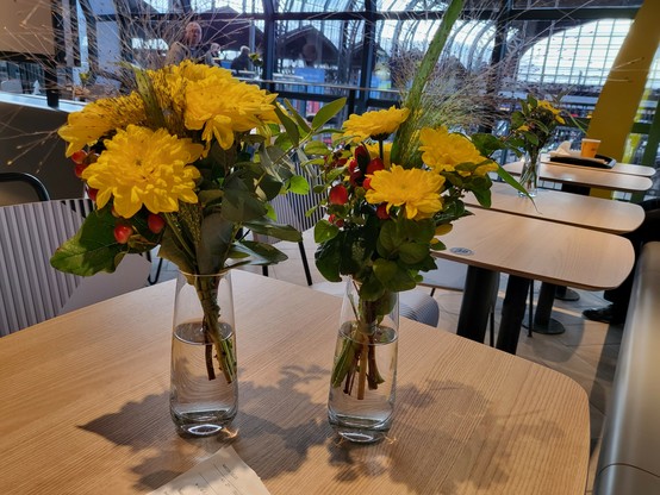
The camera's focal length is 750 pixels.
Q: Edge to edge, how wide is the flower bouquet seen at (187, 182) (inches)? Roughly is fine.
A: Approx. 9 in.
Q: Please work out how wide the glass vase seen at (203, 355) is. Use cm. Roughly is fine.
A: Approx. 7 cm.
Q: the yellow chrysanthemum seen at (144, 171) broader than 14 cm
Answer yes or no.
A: No.
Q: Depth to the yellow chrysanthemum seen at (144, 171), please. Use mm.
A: Approx. 690 mm.
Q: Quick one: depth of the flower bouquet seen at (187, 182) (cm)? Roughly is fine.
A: Approx. 71 cm.
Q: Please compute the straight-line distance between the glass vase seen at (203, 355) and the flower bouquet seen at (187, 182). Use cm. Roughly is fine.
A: Approx. 21 cm.
